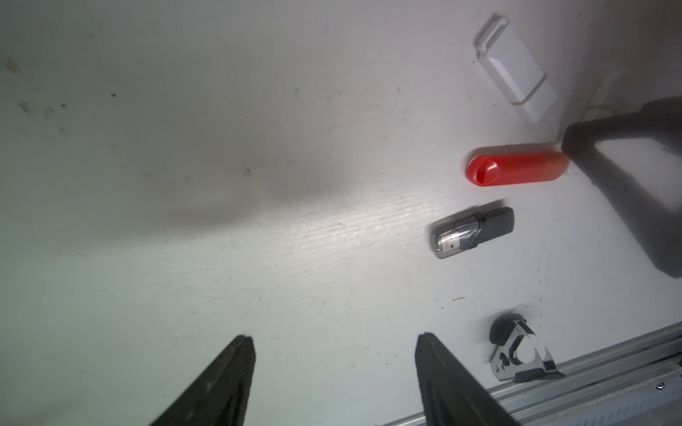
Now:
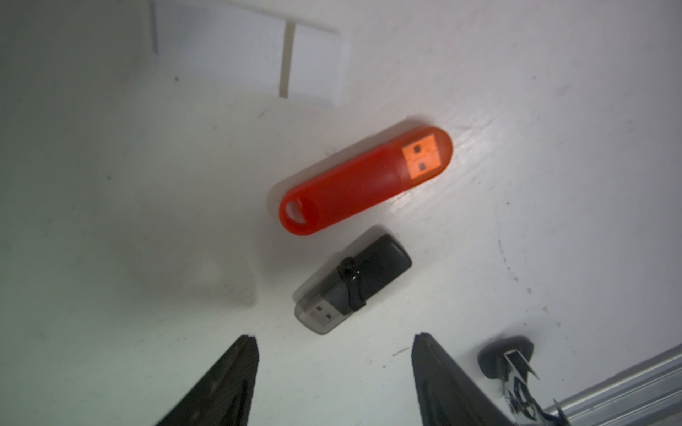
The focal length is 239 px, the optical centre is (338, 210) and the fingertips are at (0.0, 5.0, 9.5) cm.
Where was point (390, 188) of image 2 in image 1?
[531, 176]
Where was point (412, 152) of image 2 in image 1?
[550, 162]
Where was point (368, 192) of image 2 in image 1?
[522, 174]
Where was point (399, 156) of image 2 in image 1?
[545, 160]
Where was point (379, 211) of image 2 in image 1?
[513, 190]
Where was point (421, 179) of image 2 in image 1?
[544, 178]
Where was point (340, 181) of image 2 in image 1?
[515, 161]
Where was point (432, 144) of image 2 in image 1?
[559, 162]
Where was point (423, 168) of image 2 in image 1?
[549, 173]
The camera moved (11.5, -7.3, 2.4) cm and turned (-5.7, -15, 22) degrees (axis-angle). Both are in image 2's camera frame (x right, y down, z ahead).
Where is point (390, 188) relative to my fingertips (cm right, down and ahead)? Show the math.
In image 1: (531, 176)
Lens distortion: small
Corrected for the turn = (531, 176) rotated by (5.7, 15, -22) degrees = (630, 27)
Parallax in x = 630 − 390 = 240 px
Pixels from centre = 630 − 338 = 292 px
Depth = (focal length × move right − pixels from centre × move ahead) / parallax = (239 × 11.5 − 292 × 2.4) / 240 = (2748.5 − 700.8) / 240 = 2047.7 / 240 = 8.5 cm
Right of the camera = (x − centre x) × depth / focal length = (390 − 338) × 8.5 / 239 = 1.8 cm
Down from the camera = (y − centre y) × depth / focal length = (188 − 210) × 8.5 / 239 = -0.8 cm
From the fingertips = (right, down, depth) − fingertips = (1.8, -0.8, 8.5) − (0.0, 5.0, 9.5) = (1.8, -5.8, -1.0) cm
If I closed now, would that point be between the fingertips? no
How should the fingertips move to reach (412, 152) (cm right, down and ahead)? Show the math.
In image 1: (550, 162)
Lens distortion: small
Corrected for the turn = (550, 162) rotated by (5.7, 15, -22) degrees = (657, -7)
Parallax in x = 657 − 412 = 245 px
Pixels from centre = 657 − 338 = 319 px
Depth = (focal length × move right − pixels from centre × move ahead) / parallax = (239 × 11.5 − 319 × 2.4) / 245 = (2748.5 − 765.6) / 245 = 1982.9 / 245 = 8.1 cm
Right of the camera = (x − centre x) × depth / focal length = (412 − 338) × 8.1 / 239 = 2.5 cm
Down from the camera = (y − centre y) × depth / focal length = (152 − 210) × 8.1 / 239 = -2.0 cm
From the fingertips = (right, down, depth) − fingertips = (2.5, -2.0, 8.1) − (0.0, 5.0, 9.5) = (2.5, -7.0, -1.4) cm
If I closed now, would that point be between the fingertips? no
